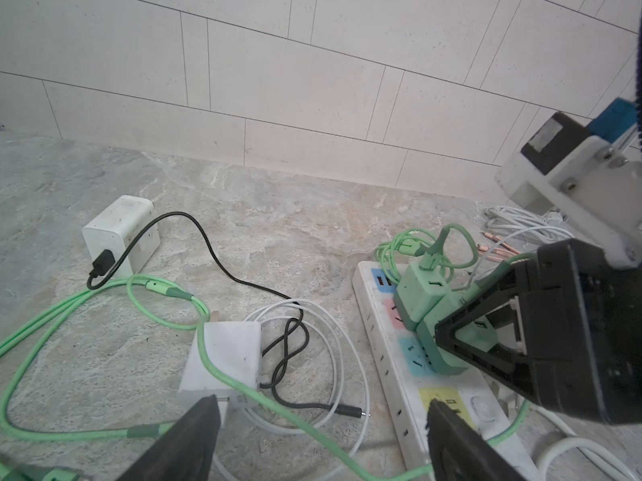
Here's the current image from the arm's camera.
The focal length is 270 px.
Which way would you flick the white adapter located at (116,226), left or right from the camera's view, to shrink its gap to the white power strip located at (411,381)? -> right
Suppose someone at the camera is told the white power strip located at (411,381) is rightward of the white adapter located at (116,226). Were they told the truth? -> yes
